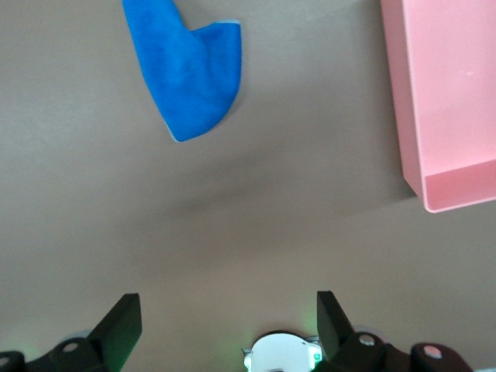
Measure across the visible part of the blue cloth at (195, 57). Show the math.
Actual size ≈ 16.0 cm
Opposite edges: (143, 73), (240, 45)
Apparent size = √((240 − 143)² + (73 − 45)²) = 101 px
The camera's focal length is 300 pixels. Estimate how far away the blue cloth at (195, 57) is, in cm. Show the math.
Distance = focal length × actual size ÷ apparent size = 300 × 16.0 ÷ 101 = 47.5 cm
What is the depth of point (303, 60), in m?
0.462
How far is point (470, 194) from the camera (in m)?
0.441
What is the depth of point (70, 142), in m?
0.543
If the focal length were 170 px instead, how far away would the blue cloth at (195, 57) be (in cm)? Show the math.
Distance = focal length × actual size ÷ apparent size = 170 × 16.0 ÷ 101 = 26.9 cm
